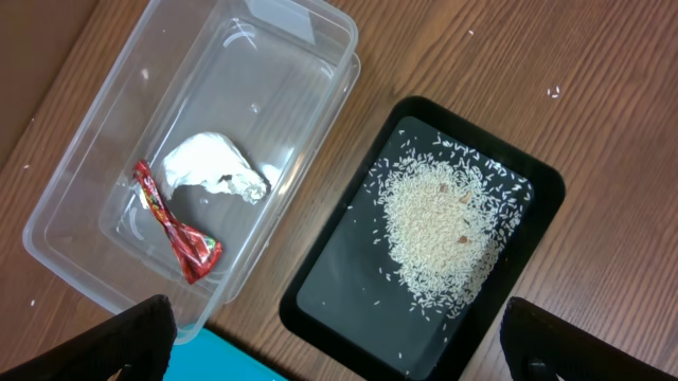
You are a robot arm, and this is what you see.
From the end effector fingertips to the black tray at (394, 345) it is 316 millimetres.
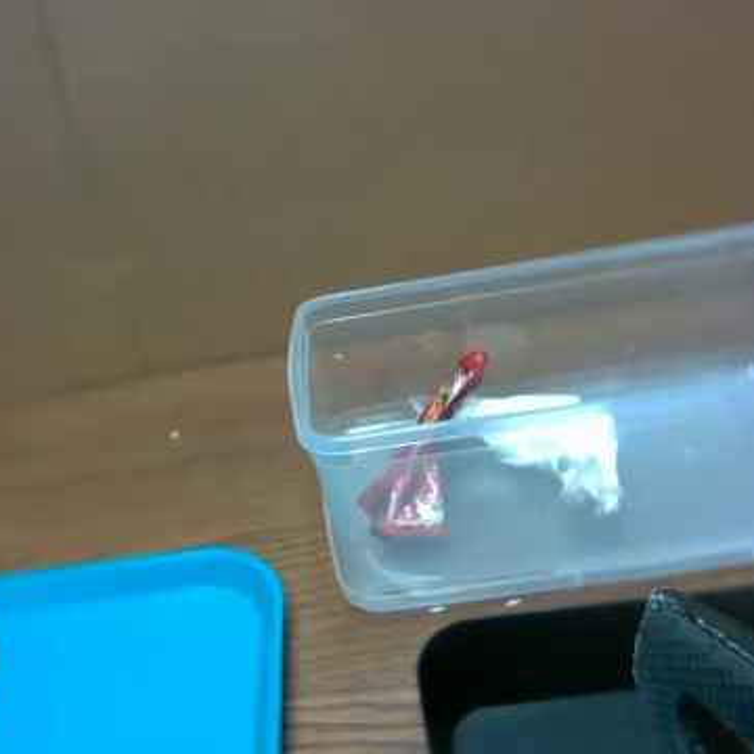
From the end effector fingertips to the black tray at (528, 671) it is 216 millimetres.
